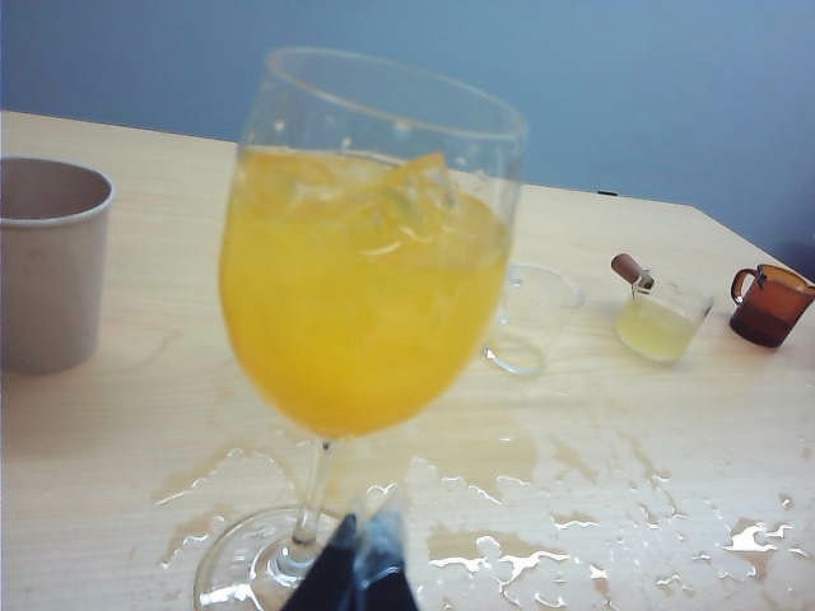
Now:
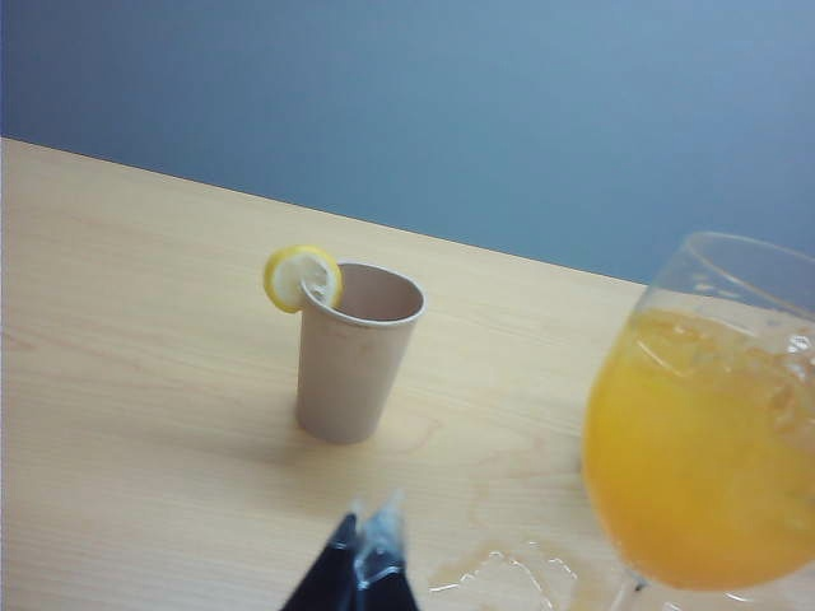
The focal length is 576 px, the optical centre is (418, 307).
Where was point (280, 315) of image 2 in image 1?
out of view
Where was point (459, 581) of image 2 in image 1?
[190, 487]
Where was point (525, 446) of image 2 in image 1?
hidden
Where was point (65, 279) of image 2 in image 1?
out of view
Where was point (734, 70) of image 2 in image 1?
out of view
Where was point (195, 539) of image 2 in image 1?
out of view
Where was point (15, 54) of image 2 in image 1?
out of view
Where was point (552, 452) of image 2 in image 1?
hidden
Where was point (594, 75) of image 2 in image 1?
out of view
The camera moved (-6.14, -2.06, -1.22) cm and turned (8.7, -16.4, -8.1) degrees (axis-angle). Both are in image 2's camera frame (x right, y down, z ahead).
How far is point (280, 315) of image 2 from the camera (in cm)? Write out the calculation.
Same point in image 1: out of view, so can't triangulate
Depth ≈ 47.6 cm
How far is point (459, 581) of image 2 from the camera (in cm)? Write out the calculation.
Same point in image 1: (190, 487)
Lens distortion: small
Corrected for the turn = (190, 487) rotated by (-8.7, 16.4, 8.1) degrees = (330, 548)
Disparity in x = 330 - 459 = -129 px
Pixels from centre = 330 - 418 = -88 px
Depth = (focal length * move right - pixels from centre * move ahead) / disparity = (576 * (-6.14) - (-88) * (-1.22)) / (-129) = (-3536.64 - 107.36) / (-129) = -3644 / (-129) = 28.2 cm
